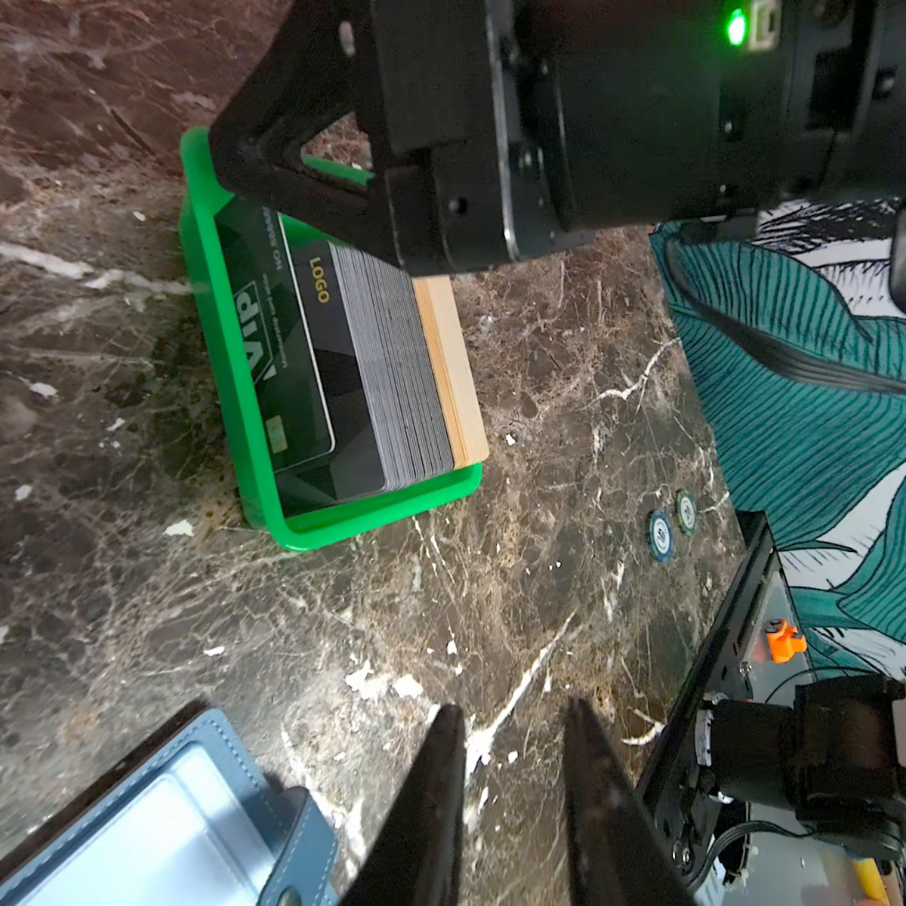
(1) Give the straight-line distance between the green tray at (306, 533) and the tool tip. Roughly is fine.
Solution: 10 cm
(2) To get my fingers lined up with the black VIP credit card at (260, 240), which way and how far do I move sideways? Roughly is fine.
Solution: left 8 cm
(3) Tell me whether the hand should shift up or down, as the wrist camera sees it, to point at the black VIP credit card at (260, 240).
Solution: up
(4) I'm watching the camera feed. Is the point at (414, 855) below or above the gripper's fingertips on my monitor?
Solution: below
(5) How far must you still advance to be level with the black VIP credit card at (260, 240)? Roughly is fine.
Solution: 13 cm
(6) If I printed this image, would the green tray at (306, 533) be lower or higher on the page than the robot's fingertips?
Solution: higher
